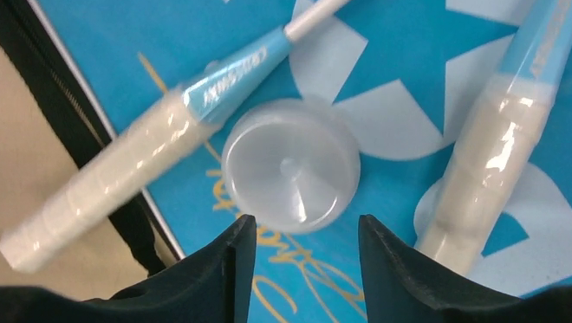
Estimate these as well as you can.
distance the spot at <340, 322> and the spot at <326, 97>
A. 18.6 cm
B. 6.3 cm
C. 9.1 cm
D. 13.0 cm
D
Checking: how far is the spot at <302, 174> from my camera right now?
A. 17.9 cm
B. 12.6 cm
A
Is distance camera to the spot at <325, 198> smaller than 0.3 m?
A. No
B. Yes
B
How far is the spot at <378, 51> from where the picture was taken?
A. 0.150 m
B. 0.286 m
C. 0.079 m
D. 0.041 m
A
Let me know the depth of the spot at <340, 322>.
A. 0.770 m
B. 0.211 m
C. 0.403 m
B
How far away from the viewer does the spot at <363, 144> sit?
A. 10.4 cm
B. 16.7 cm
B
